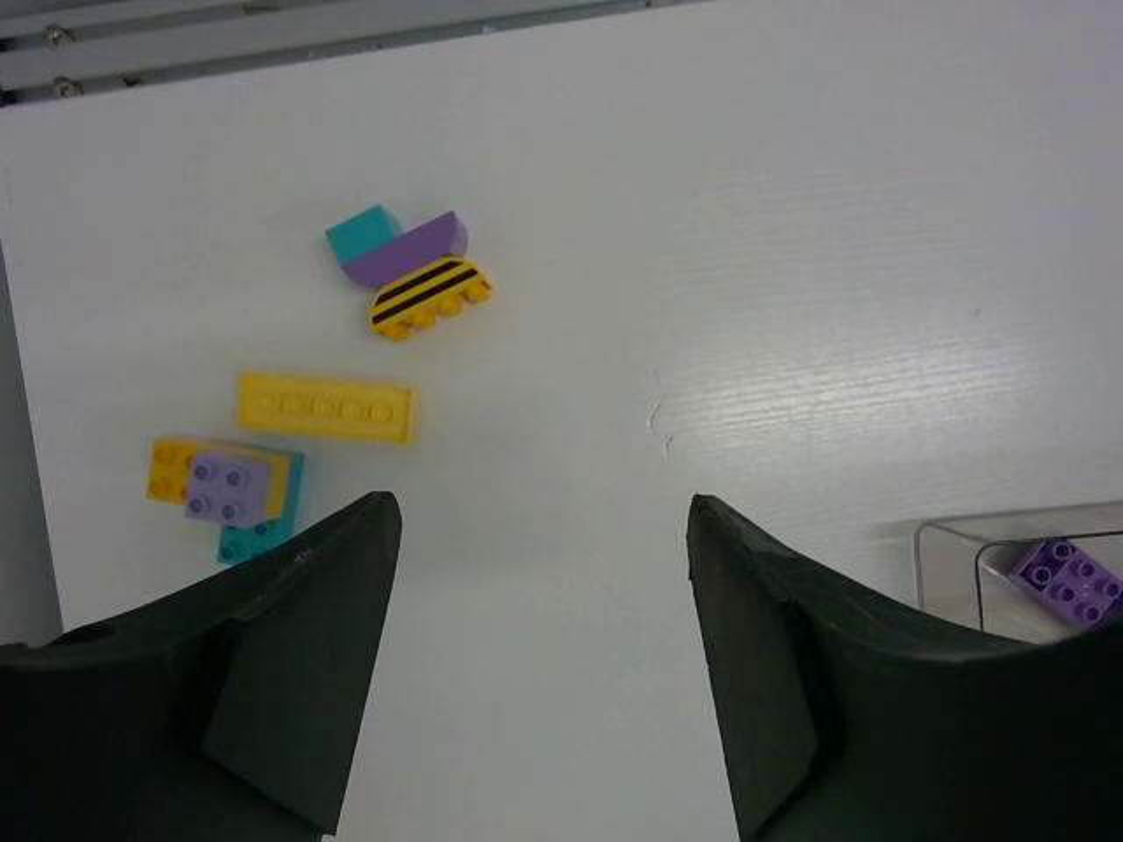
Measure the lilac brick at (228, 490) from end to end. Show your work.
Real size ~ 3.3 cm
Edge pixels: (222, 524), (236, 455)
Size in pixels = sqrt((236 - 222)**2 + (524 - 455)**2) = 70 px
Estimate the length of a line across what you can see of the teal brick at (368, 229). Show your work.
Real size ~ 3.5 cm
Edge pixels: (331, 248), (394, 217)
Size in pixels = sqrt((394 - 331)**2 + (248 - 217)**2) = 70 px
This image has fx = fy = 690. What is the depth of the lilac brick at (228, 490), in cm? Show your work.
Distance from the camera = focal length * real size / size in pixels = 690 * 3.3 / 70 = 32.5 cm
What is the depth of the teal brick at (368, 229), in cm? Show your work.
Distance from the camera = focal length * real size / size in pixels = 690 * 3.5 / 70 = 34.5 cm
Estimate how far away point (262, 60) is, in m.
0.38
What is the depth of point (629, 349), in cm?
37.0
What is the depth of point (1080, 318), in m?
0.36
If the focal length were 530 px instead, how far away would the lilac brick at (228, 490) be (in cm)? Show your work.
Distance from the camera = focal length * real size / size in pixels = 530 * 3.3 / 70 = 25.0 cm
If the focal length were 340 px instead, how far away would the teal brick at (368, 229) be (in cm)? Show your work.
Distance from the camera = focal length * real size / size in pixels = 340 * 3.5 / 70 = 17.0 cm
